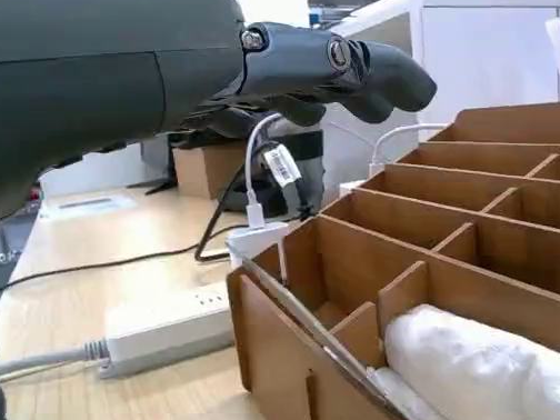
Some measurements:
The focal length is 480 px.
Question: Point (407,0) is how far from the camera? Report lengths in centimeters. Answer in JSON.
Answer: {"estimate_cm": 45.1}

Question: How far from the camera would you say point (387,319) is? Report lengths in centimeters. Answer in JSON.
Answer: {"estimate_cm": 16.5}

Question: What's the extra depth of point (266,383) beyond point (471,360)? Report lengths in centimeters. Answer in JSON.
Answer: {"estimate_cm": 9.9}

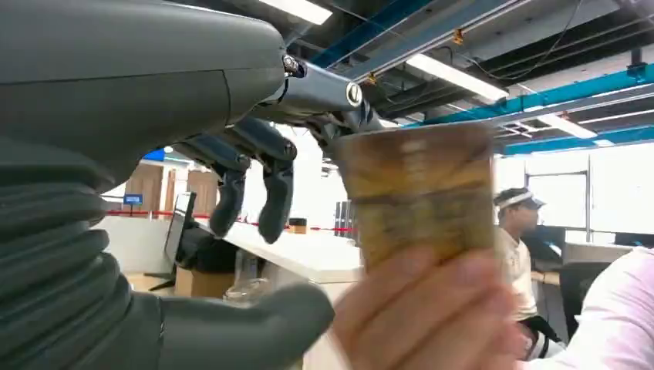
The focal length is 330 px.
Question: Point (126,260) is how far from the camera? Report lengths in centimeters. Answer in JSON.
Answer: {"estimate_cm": 144.0}

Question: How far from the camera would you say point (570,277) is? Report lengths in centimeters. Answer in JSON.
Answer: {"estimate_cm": 70.2}

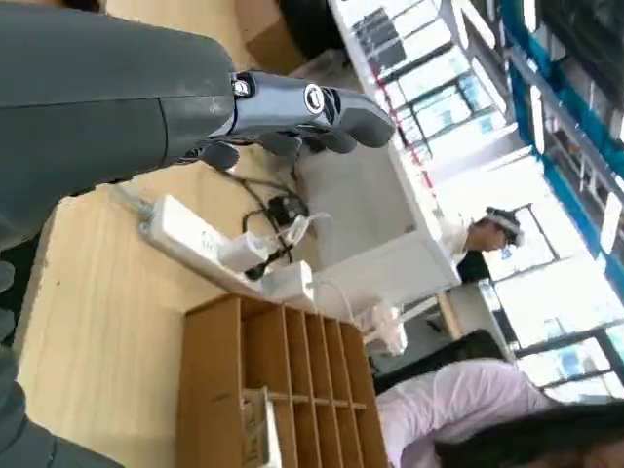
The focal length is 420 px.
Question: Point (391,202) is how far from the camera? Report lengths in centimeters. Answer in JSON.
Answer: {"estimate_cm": 76.8}

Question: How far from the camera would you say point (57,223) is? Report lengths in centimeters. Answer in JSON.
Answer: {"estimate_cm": 32.4}

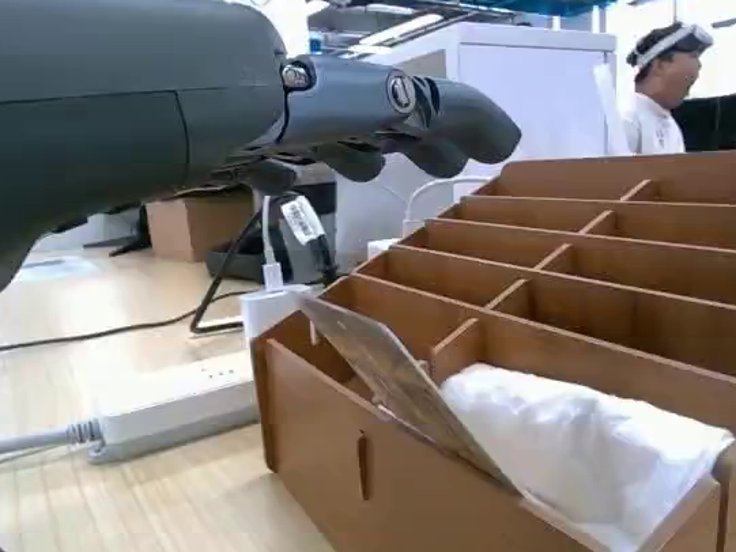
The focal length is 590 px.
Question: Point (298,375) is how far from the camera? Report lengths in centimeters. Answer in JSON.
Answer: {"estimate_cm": 23.1}

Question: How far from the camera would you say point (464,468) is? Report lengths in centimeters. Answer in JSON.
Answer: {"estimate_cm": 13.9}

